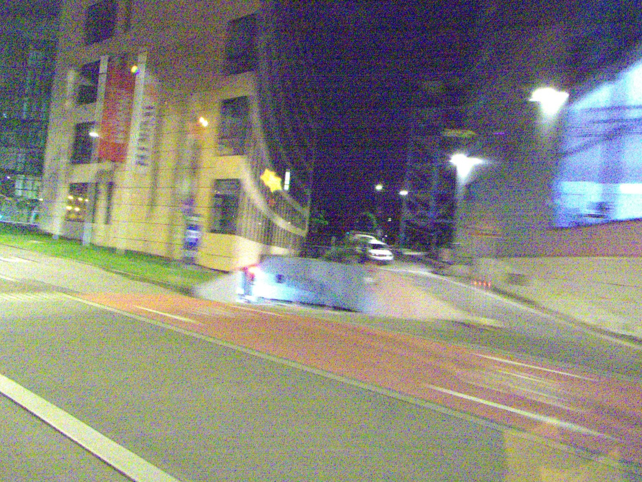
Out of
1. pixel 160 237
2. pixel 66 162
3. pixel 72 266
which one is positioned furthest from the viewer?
pixel 66 162

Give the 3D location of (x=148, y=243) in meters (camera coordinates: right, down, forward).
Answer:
(-8.55, 0.13, 19.57)

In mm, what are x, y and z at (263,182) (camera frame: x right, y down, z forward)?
(-4229, -4161, 29192)

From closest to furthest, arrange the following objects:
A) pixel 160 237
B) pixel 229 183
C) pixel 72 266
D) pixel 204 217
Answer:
pixel 72 266
pixel 204 217
pixel 160 237
pixel 229 183

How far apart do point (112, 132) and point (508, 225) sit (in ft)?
62.4

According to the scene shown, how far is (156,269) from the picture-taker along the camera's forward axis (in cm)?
1287

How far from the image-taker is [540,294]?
20.4m

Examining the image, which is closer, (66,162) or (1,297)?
(1,297)

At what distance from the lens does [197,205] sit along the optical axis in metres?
18.0

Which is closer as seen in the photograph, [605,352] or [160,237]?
[605,352]

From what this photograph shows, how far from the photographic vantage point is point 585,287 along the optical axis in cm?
1954

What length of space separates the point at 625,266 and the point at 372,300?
479 inches

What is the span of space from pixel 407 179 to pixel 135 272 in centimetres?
3354

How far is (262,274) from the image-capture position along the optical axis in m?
31.6

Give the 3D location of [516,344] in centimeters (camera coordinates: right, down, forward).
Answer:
(383, 197, 776)

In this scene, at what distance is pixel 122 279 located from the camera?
11259 mm

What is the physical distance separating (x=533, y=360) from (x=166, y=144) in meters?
18.2

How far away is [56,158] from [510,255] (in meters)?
27.0

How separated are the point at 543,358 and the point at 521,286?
51.1 ft

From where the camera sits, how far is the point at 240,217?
59.5ft

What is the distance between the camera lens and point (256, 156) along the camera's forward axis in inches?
930

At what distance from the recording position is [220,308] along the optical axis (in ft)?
27.6

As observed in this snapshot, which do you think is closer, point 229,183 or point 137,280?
point 137,280
